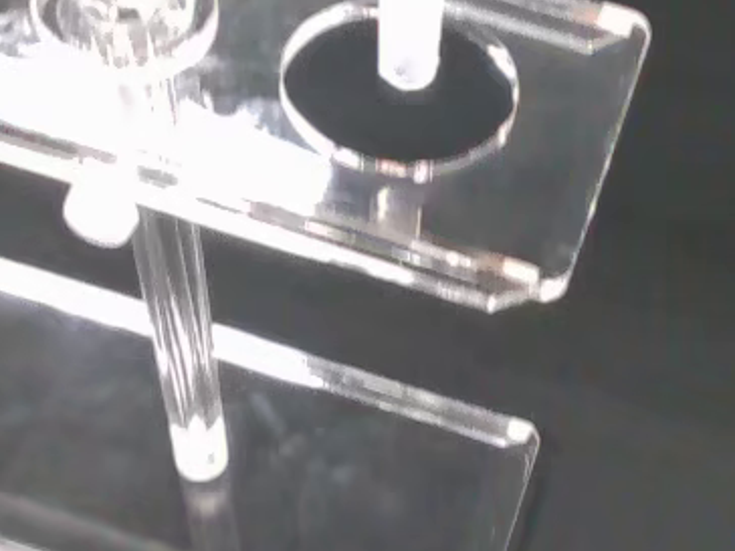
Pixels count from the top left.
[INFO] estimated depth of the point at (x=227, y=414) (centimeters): 40.8
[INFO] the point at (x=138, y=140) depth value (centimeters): 23.3
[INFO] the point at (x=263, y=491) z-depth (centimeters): 39.1
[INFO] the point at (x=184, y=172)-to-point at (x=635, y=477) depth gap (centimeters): 17.0
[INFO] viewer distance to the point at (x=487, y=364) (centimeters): 42.5
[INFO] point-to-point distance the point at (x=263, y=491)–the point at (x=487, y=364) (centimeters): 9.0
